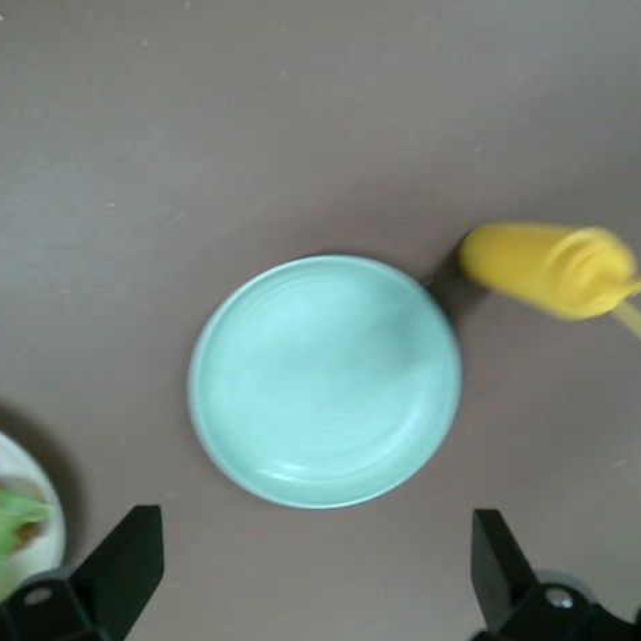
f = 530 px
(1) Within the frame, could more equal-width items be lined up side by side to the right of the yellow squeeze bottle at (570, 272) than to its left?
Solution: no
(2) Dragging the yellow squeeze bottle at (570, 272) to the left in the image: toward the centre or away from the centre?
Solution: toward the centre
